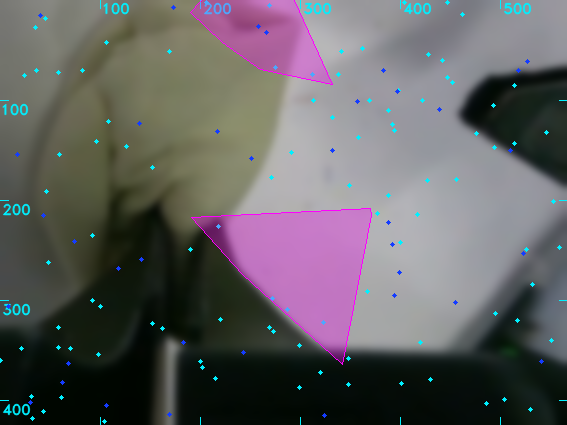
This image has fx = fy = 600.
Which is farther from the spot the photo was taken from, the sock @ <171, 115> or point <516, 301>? point <516, 301>
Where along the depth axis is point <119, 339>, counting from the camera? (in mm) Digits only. 73
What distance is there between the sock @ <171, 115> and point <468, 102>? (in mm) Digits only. 88
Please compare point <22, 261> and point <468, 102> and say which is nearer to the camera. point <22, 261>
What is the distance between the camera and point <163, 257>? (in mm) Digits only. 114
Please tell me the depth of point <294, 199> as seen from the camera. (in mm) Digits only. 228
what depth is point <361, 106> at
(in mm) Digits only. 249
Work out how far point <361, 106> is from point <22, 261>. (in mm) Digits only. 155
